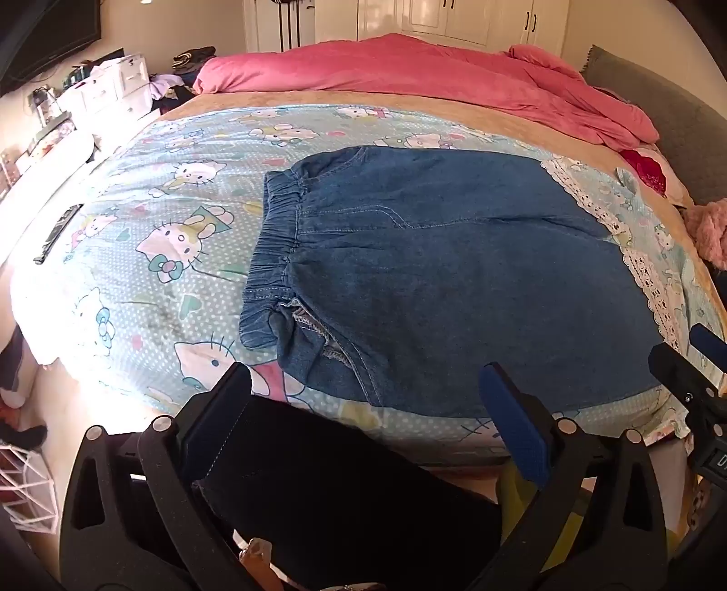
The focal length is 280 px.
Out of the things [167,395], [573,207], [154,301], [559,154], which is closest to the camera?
[167,395]

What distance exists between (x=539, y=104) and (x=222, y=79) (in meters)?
1.068

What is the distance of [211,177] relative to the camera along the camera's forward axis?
1.099 ft

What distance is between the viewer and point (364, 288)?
0.207m

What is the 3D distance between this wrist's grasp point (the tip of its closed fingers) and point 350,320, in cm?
5.7

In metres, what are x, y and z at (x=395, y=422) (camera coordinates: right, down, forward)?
(0.023, 0.094, 0.182)

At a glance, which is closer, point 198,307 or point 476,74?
point 198,307

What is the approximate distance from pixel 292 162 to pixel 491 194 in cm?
27.2

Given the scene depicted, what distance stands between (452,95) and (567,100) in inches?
23.62

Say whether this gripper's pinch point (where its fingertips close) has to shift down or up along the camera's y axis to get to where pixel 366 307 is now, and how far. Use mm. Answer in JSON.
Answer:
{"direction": "up", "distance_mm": 22}

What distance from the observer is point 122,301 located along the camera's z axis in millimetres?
208

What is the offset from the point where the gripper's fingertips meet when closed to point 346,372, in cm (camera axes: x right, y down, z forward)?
(-1.1, 1.9, 4.6)

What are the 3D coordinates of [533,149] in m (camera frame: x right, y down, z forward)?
(0.354, -0.290, 0.449)

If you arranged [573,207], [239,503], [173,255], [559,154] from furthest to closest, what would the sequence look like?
[559,154] > [573,207] > [173,255] > [239,503]

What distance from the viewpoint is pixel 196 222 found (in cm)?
26.9

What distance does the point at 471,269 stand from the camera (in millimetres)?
230

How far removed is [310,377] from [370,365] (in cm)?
3.9

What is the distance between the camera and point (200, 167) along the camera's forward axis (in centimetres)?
35.6

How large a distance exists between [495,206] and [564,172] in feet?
1.004

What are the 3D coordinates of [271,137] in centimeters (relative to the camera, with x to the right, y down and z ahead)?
(-15.5, -25.8, 40.8)

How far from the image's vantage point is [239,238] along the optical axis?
0.257 m

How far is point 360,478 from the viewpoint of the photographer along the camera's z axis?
0.154 metres

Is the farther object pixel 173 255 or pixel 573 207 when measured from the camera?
pixel 573 207

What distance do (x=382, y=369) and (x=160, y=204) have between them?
0.355 meters

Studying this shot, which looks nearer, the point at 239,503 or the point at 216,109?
the point at 239,503

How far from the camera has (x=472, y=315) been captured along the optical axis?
206mm

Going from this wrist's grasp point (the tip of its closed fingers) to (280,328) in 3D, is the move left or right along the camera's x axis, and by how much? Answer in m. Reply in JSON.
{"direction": "left", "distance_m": 0.055}
